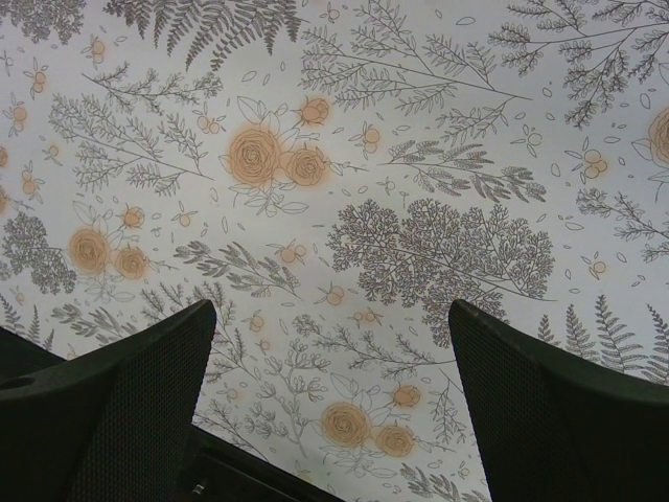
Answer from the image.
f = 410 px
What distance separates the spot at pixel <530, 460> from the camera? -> 8.8 centimeters
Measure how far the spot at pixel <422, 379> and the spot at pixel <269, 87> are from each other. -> 24.2 centimeters
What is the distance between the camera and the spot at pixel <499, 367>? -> 10.4 centimeters
